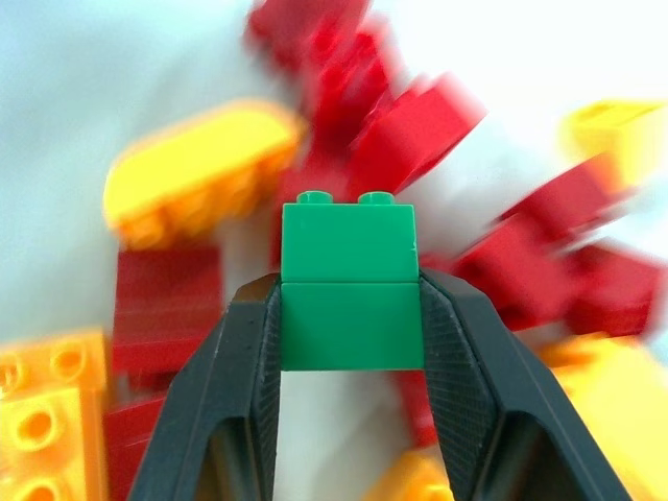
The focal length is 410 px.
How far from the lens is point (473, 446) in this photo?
0.064 meters

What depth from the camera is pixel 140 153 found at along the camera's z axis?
11.2cm

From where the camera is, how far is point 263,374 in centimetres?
6.4

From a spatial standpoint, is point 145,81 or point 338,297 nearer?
point 338,297

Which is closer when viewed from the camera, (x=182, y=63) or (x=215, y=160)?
(x=215, y=160)

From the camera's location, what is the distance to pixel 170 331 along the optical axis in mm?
112

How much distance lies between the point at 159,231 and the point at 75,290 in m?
0.035

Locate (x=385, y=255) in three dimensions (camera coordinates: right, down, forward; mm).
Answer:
(13, 1, 93)

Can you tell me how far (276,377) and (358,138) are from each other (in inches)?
3.62

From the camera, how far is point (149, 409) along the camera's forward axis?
0.343ft

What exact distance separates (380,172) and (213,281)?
61 mm

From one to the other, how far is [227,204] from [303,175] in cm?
2.6

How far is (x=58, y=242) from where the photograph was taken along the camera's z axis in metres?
0.129

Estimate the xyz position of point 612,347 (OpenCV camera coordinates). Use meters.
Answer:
(0.083, 0.028, 0.119)

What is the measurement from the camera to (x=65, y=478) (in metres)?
0.089

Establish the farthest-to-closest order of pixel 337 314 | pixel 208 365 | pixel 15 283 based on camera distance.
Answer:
pixel 15 283 → pixel 337 314 → pixel 208 365

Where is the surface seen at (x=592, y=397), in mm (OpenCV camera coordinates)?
(71, 40, 110)

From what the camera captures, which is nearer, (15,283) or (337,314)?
(337,314)

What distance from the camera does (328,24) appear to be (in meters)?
0.153

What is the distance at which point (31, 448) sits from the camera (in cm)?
9.0

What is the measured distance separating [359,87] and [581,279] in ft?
0.319

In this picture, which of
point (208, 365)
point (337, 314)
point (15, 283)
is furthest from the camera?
point (15, 283)

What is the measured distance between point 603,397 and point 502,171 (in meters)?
0.095
